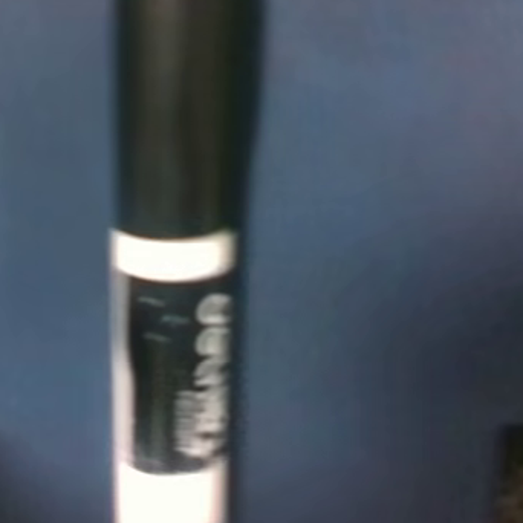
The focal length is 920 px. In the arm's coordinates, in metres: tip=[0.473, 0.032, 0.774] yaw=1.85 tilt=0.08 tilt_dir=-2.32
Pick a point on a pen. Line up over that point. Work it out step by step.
Pen: pixel (187, 22)
Where the gripper would land: (183, 470)
Gap right in the picture ≈ 0.000 m
Gap up in the picture ≈ 0.057 m
Picture right, in the arm's axes = (cos(yaw), sin(yaw)) = (cos(1.85), sin(1.85)) = (-0.276, 0.961)
Picture up, in the arm's axes = (-sin(yaw), cos(yaw)) = (-0.961, -0.276)
Move = gap right × picture right + gap up × picture up = 0.000 × (-0.276, 0.961) + 0.057 × (-0.961, -0.276) = (-0.055, -0.016) m
New position = tip + move = (0.473, 0.032) + (-0.055, -0.016) = (0.418, 0.016) m
Distance to move = √((-0.055)² + (-0.016)²) = 0.057 m
Lined up already (within 0.02 m)? 0.057 ≥ 0.02, so no
